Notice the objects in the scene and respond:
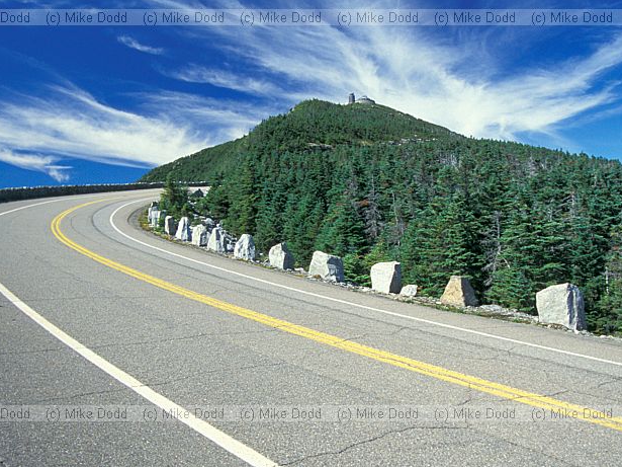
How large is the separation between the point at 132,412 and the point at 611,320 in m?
44.6

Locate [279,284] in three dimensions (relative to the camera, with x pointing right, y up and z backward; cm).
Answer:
(-74, -126, -1166)

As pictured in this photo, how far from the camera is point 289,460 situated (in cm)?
354

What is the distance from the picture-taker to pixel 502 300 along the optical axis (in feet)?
117

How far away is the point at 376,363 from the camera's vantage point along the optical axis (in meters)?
5.79

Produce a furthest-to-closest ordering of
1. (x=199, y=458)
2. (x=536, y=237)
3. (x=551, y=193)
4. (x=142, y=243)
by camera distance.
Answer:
(x=551, y=193)
(x=536, y=237)
(x=142, y=243)
(x=199, y=458)

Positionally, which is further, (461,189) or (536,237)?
(461,189)

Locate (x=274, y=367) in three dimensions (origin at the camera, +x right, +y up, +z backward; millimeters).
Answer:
(-408, -1582, -5584)

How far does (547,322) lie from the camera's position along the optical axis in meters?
8.61

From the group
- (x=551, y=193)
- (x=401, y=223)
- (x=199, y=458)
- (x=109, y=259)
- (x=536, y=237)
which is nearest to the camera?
(x=199, y=458)

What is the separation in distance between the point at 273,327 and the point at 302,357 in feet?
4.98

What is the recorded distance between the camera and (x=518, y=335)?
7536 millimetres

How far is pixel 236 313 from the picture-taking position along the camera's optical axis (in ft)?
27.3

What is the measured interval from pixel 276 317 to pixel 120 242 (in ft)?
37.9

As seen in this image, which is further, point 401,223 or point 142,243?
point 401,223

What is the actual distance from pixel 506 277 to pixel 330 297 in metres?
29.5

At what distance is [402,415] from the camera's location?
428 centimetres

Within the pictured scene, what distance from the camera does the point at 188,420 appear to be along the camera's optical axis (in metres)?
4.19

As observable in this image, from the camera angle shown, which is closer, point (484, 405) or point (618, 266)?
point (484, 405)

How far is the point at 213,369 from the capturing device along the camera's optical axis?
5.50 metres

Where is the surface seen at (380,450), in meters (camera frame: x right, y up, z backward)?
(0.57, -1.72, -3.68)

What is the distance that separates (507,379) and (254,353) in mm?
3151

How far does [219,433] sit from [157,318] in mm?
4150
